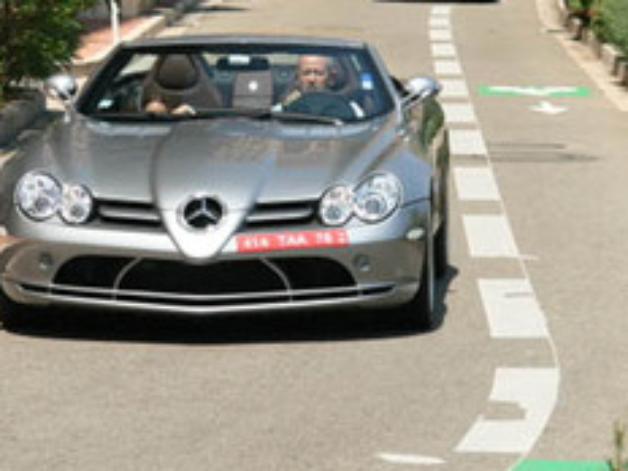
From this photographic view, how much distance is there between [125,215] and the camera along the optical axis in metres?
12.3

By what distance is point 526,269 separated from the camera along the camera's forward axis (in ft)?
49.5

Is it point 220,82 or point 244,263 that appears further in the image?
point 220,82

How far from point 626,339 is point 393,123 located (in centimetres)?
170

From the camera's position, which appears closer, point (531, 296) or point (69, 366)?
point (69, 366)

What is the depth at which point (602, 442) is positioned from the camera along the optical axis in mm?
10124

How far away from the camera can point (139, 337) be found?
498 inches

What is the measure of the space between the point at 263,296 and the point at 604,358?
1542 mm

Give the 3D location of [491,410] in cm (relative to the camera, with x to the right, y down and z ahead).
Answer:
(70, 69, 1077)

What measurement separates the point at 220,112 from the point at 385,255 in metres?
1.76

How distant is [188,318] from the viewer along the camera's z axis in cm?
1275

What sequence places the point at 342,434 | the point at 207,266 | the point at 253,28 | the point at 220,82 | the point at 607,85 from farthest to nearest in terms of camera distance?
the point at 253,28 > the point at 607,85 > the point at 220,82 > the point at 207,266 > the point at 342,434

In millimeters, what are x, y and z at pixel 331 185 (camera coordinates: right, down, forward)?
(80, -227, 12353)

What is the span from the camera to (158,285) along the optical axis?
12.2m

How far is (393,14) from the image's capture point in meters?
41.0

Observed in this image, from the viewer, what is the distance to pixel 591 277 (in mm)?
14877

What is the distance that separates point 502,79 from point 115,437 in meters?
19.7

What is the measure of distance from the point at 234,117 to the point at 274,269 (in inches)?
63.8

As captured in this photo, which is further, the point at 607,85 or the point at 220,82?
the point at 607,85

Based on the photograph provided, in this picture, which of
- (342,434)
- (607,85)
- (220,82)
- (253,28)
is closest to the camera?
(342,434)

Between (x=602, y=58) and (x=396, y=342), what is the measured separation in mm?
20376

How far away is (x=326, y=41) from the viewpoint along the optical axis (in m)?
14.3

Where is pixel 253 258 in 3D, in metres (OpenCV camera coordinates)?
(-0.27, 0.10, 12.14)
